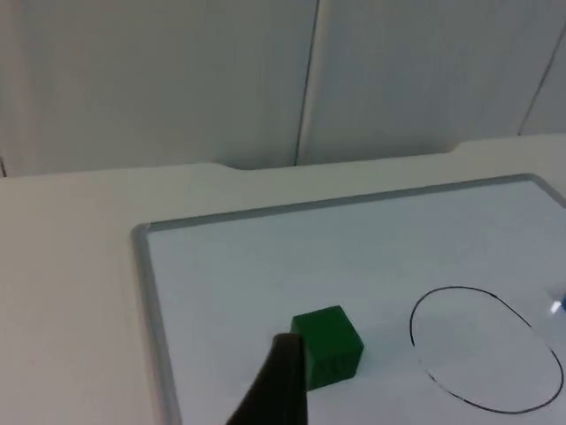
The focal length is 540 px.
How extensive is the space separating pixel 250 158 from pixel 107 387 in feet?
1.362

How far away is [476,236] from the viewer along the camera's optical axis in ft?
2.272

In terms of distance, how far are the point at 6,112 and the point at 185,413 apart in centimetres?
41.5

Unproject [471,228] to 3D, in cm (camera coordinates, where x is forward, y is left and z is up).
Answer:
(70.5, -23.9, -0.8)

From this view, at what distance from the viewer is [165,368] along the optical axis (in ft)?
1.627

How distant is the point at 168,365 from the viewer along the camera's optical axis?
0.499 meters

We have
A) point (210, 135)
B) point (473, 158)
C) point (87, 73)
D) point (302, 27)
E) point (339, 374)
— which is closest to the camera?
point (339, 374)

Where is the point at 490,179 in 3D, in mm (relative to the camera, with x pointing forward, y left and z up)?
(802, -299, 63)

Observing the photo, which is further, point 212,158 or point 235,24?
point 212,158

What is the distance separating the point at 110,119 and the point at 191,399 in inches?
14.91

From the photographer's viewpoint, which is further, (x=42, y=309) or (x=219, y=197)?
(x=219, y=197)

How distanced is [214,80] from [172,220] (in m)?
0.188

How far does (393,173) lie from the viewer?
0.797 meters

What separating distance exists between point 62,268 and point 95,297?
0.058 m

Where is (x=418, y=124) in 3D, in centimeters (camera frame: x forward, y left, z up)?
(85.6, -20.7, 15.4)

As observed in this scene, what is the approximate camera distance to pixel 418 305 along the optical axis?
589 mm

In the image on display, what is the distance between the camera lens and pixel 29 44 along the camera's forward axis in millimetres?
594

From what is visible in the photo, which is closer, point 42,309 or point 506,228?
point 42,309

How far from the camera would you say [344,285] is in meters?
0.600

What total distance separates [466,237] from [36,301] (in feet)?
1.643

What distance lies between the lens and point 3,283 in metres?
0.556

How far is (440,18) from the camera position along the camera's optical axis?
73.4 centimetres

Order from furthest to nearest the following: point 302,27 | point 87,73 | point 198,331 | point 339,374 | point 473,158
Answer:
point 473,158
point 302,27
point 87,73
point 198,331
point 339,374
